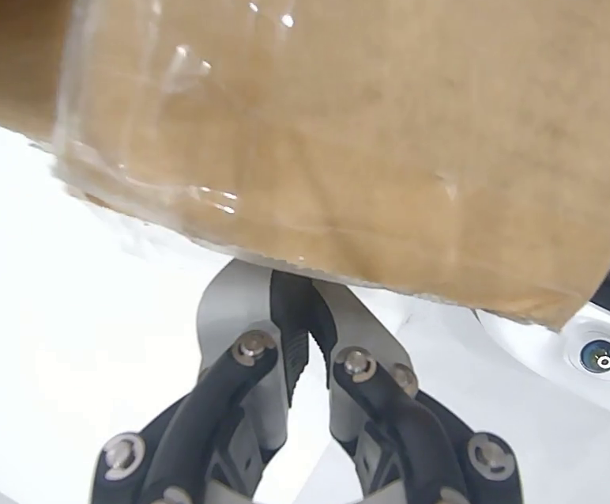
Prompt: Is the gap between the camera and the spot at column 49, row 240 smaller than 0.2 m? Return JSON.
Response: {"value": false}

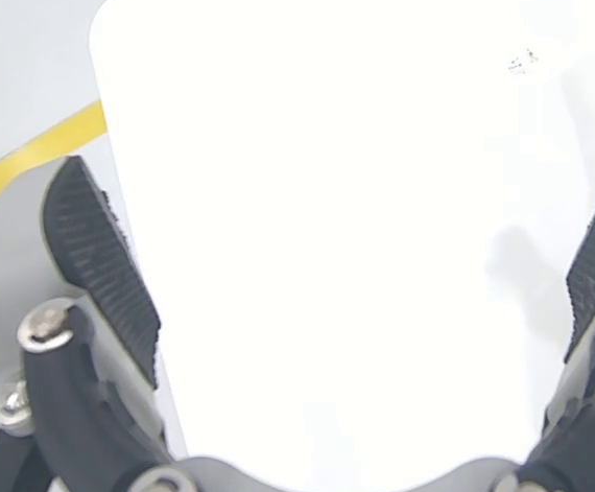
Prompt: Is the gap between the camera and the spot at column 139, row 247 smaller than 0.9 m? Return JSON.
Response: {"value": true}

